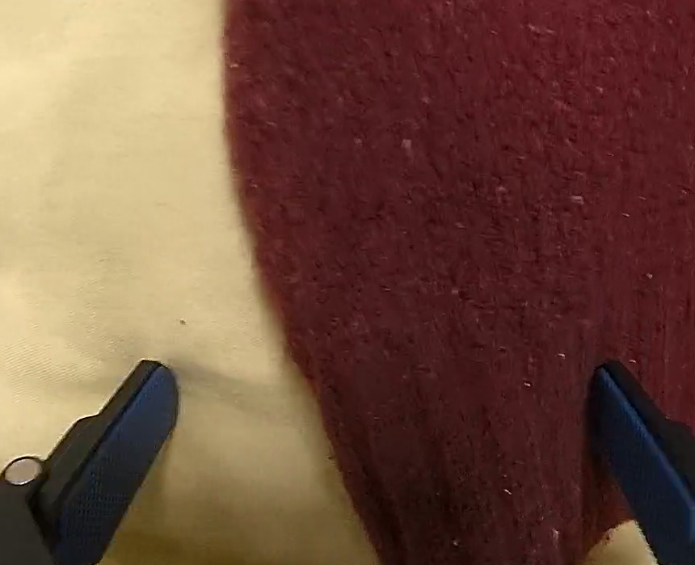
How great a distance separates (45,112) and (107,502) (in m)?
0.088

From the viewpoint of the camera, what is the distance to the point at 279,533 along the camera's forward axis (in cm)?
9.7

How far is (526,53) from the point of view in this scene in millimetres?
109

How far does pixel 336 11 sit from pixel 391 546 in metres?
0.125

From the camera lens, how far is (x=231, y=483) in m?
0.097

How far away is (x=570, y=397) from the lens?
10.4cm

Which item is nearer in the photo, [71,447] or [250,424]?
[71,447]

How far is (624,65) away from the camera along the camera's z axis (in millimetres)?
111

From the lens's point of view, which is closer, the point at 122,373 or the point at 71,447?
the point at 71,447

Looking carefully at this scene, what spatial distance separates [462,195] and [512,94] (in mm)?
29

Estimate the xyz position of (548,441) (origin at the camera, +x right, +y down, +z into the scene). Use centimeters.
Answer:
(4.4, 3.7, 10.2)

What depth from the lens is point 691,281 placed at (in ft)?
0.354

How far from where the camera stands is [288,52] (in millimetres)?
106

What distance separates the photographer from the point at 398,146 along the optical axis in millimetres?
106

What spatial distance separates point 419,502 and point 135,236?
8.3 cm

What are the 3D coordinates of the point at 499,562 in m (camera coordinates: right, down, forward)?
(0.034, 0.066, 0.098)

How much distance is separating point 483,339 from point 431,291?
0.051 ft

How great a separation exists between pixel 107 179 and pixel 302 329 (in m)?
0.054

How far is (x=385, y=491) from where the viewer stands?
0.100 m

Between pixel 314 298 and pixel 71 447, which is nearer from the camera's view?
pixel 71 447

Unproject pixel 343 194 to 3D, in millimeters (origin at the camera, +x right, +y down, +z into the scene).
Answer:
(-1, -19, 105)
